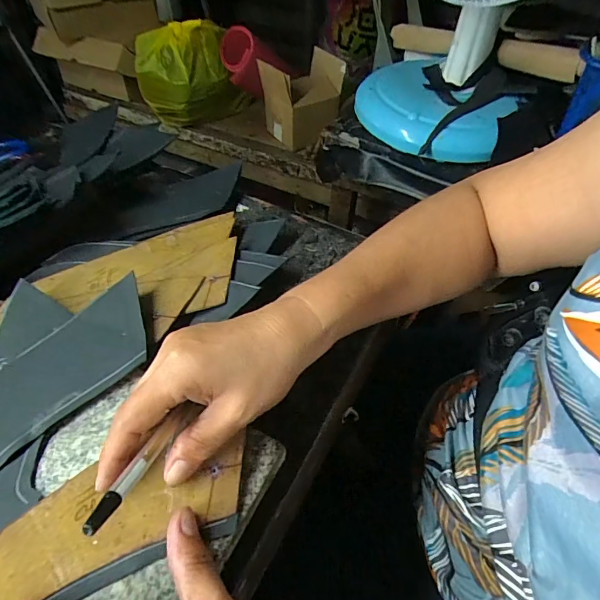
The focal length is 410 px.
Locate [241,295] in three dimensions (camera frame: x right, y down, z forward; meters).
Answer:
(-0.047, -0.003, 0.330)

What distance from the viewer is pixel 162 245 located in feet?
1.210

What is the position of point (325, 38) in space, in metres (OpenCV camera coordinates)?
(0.109, -1.108, 1.740)

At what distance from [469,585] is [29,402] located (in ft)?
1.082

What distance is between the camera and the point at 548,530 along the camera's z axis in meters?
0.219

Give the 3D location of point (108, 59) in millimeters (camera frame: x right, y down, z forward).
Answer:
(-502, -632, 1077)

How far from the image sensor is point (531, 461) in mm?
246

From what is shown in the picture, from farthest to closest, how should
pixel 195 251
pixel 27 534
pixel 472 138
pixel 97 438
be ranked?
pixel 472 138 > pixel 195 251 > pixel 97 438 > pixel 27 534

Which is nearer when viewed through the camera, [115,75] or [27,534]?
[27,534]

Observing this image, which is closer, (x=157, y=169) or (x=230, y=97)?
(x=157, y=169)

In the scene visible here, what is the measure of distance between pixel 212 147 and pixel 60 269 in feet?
2.726

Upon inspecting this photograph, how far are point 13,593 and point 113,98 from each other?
1.328m

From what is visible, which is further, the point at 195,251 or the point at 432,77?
the point at 432,77

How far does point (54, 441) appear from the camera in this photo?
0.258 m

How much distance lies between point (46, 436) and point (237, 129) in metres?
0.956

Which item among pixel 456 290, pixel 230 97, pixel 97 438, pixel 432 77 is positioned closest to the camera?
pixel 97 438

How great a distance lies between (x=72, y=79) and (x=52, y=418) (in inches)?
51.54

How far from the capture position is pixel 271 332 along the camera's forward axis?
0.234 metres

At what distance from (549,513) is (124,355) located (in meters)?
0.276

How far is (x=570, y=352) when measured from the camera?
0.717 feet

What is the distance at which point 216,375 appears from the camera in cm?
21.8

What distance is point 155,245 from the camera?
1.211 feet

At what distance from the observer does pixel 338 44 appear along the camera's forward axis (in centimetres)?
178.3
